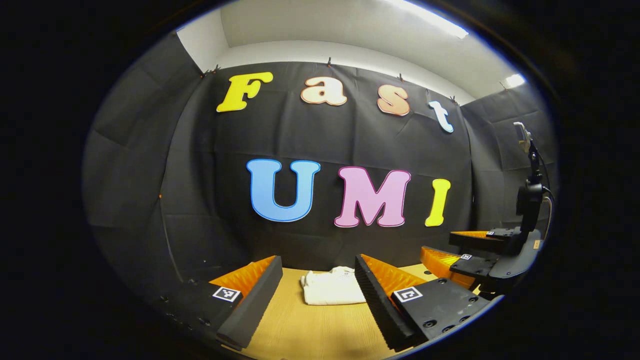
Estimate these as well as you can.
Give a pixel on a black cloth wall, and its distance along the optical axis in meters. x=350, y=150, 0.714 m
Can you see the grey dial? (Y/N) N
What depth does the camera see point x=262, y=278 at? Roughly 0.093 m.
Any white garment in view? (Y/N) Y
